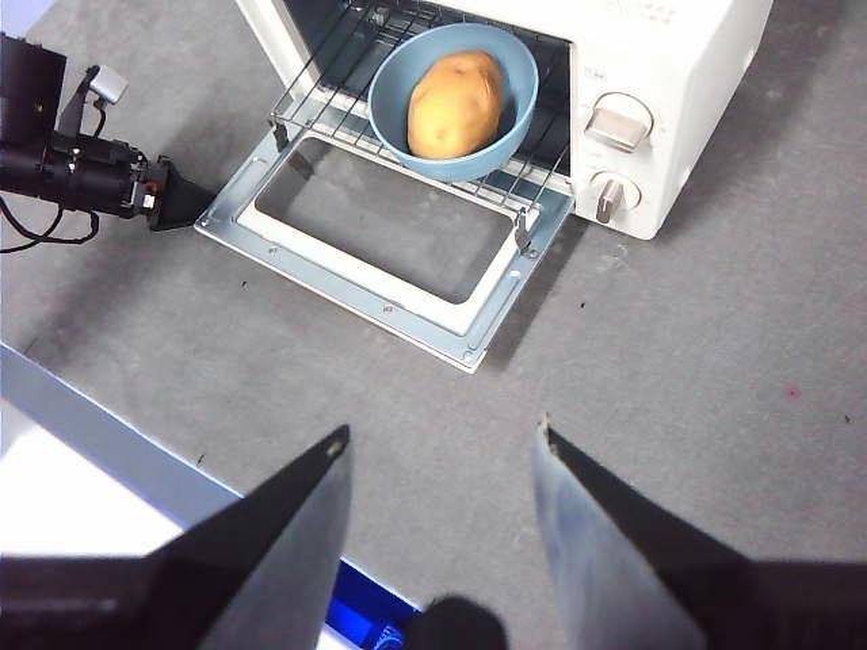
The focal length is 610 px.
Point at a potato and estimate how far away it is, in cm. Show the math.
Pixel: (454, 102)
Endpoints: (454, 53), (454, 157)
Size in the image = 157 - 53 = 104 px
Real size: about 7.5 cm
Distance = focal length * real size / size in the image = 610 * 7.5 / 104 = 44.0 cm
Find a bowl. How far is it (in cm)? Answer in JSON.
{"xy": [394, 125], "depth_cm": 45.9}
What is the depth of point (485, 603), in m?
0.42
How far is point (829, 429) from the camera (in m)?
0.42
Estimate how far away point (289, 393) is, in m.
0.51
